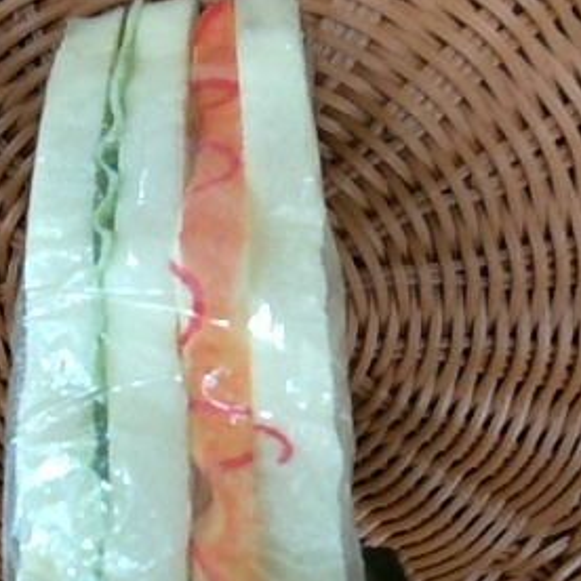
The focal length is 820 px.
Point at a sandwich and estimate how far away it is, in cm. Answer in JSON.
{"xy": [177, 428], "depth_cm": 11.9}
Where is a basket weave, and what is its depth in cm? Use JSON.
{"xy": [556, 213], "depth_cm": 18.2}
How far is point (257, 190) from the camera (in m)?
0.131
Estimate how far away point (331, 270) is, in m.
0.132
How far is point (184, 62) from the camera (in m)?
0.144
